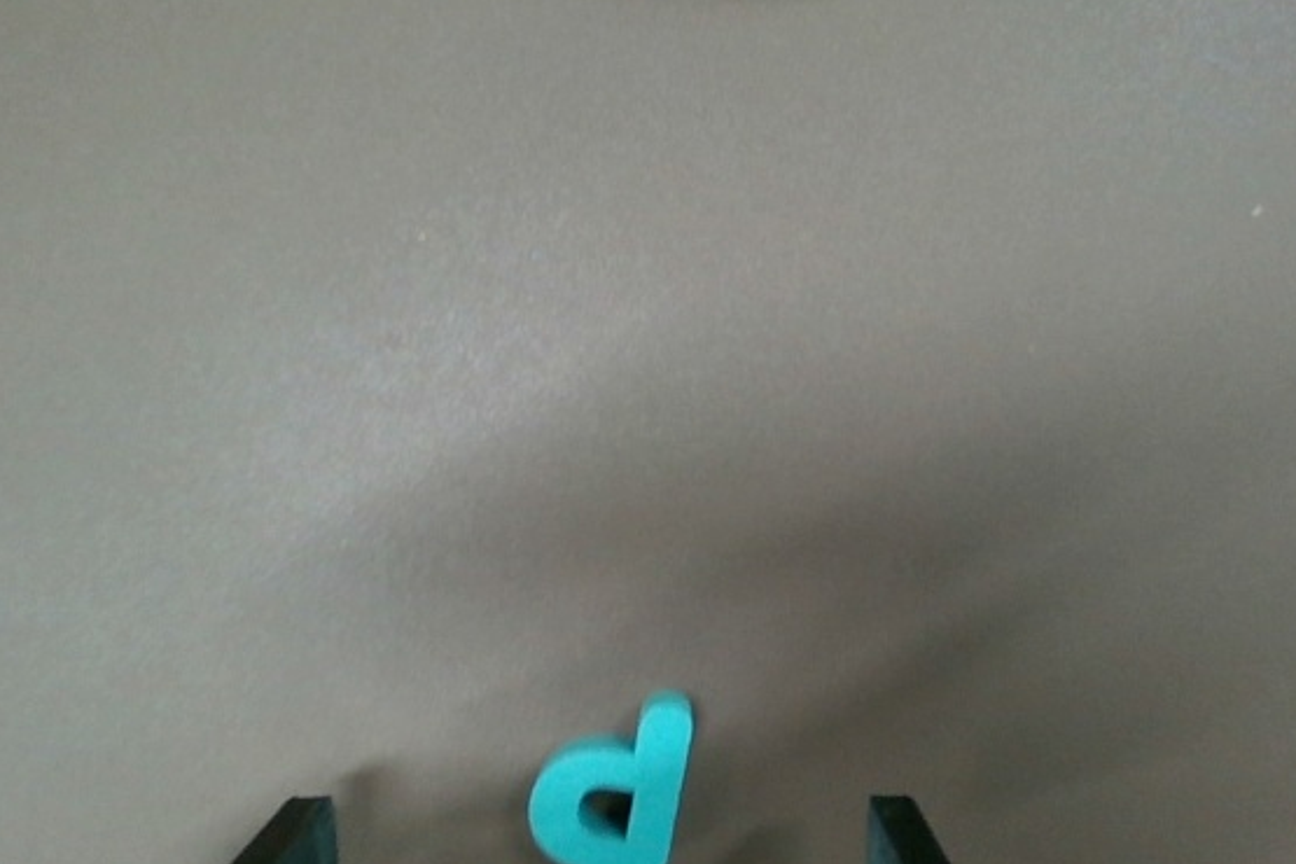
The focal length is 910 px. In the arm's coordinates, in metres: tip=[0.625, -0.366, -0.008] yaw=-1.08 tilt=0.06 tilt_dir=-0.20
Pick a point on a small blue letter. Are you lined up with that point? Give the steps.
Small blue letter: pixel (573, 832)
Spot straight below the gripper: (604, 817)
Gap right in the image ≈ -0.005 m
Gap up in the image ≈ 0.001 m
Image right, in the arm's axes = (cos(yaw), sin(yaw)) = (cos(-1.08), sin(-1.08)) = (0.471, -0.882)
Image up, in the arm's axes = (-sin(yaw), cos(yaw)) = (0.882, 0.471)
Move = gap right × image right + gap up × image up = -0.005 × (0.471, -0.882) + 0.001 × (0.882, 0.471) = (-0.001, 0.005) m
Target = tip + move = (0.625, -0.366) + (-0.001, 0.005) = (0.624, -0.361) m
Distance to move = √((-0.001)² + 0.005²) = 0.005 m
Lined up (within 0.02 m)? 0.005 < 0.02, so yes
